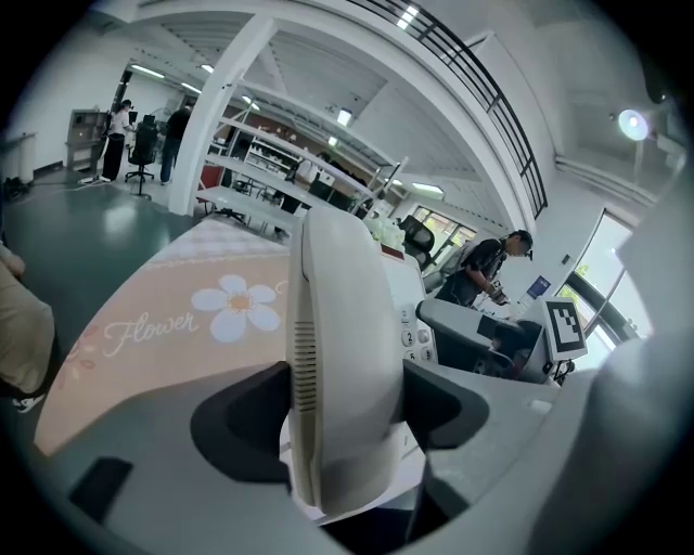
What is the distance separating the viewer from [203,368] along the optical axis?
0.18m

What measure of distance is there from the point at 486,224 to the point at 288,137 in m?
6.49

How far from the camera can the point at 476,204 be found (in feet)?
9.61

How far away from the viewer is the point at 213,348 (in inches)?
8.18

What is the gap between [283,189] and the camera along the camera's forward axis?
1.53 metres

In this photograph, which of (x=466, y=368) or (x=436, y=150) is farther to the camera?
(x=436, y=150)

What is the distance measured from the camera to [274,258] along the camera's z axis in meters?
0.49

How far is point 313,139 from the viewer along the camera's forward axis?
454.9 centimetres

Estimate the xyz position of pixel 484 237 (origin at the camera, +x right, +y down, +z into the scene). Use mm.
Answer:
(3389, -981, 3203)

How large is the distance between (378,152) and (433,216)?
4.17 m

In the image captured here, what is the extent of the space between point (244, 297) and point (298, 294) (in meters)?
0.30

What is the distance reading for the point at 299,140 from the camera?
4504mm

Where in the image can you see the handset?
(348,357)

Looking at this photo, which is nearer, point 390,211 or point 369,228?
point 369,228

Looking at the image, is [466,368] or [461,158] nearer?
[466,368]

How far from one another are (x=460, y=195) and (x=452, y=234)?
1.27 metres

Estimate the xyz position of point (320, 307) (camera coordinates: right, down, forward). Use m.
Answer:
(-0.012, 0.015, 0.082)

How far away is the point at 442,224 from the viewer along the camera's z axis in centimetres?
439.4
